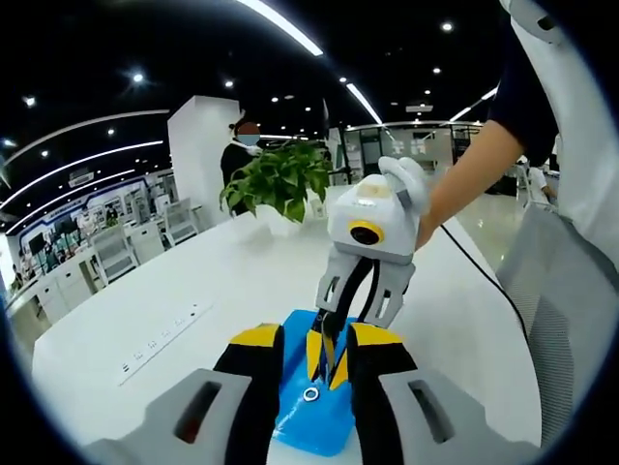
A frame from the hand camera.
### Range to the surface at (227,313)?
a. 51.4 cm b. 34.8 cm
b

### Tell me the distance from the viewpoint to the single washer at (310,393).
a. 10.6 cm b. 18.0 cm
b

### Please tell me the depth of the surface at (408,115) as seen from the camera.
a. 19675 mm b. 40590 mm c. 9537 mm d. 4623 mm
d

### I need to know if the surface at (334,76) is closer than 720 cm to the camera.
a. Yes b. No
a

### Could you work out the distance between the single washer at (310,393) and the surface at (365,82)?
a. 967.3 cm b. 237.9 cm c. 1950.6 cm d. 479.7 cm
d

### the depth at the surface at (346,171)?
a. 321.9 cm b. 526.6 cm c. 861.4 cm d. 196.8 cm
d

